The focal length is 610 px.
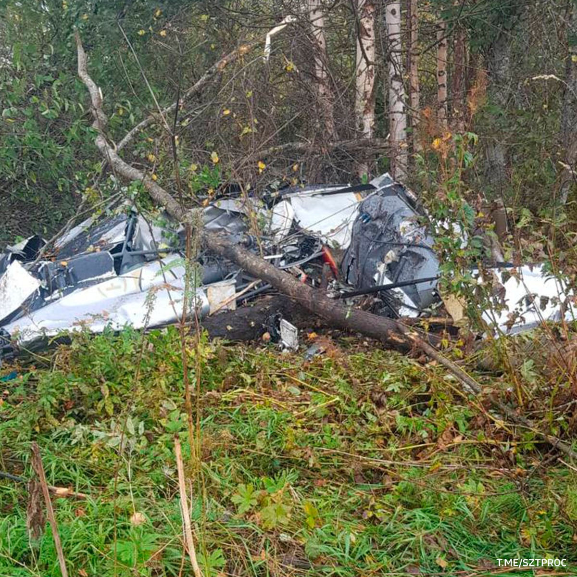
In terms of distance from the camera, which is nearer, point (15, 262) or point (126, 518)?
point (126, 518)

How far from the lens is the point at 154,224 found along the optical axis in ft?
17.4

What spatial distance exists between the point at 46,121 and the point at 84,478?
195 inches

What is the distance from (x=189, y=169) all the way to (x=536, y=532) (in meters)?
4.32

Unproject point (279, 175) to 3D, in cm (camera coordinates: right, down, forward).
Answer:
(-10, -115, 621)

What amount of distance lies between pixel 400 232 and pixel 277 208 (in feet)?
4.23

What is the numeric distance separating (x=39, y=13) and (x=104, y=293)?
3.72m

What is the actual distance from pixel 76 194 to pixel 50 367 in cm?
348

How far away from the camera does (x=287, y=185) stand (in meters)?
6.25

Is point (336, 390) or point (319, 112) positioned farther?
point (319, 112)

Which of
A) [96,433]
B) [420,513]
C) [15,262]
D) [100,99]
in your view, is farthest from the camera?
[100,99]

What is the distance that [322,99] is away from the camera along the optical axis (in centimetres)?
660

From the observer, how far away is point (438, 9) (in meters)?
6.88

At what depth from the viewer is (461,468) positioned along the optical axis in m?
2.64

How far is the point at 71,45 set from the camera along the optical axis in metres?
6.68

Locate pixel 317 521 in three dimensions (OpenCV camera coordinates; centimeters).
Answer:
(11, 89, 232)

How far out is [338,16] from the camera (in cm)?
701

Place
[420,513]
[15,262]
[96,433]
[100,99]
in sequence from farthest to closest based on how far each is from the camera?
[100,99], [15,262], [96,433], [420,513]

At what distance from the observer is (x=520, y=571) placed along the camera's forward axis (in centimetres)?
207

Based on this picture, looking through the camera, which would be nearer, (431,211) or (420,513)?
(420,513)

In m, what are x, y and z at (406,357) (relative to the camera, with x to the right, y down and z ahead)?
(0.69, 0.41, 3.59)

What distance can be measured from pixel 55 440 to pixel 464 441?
196 centimetres

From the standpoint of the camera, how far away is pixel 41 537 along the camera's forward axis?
6.82ft
